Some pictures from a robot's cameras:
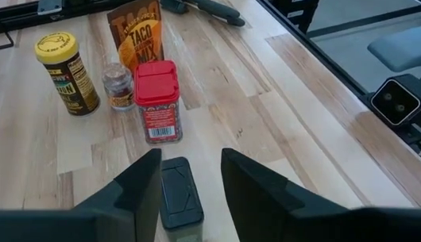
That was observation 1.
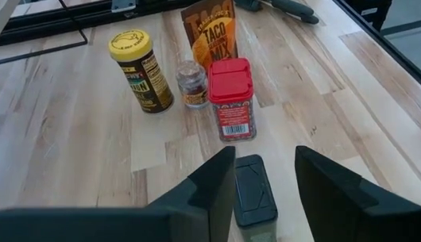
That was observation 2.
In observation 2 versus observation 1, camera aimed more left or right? Left
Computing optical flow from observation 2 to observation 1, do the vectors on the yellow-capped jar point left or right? Left
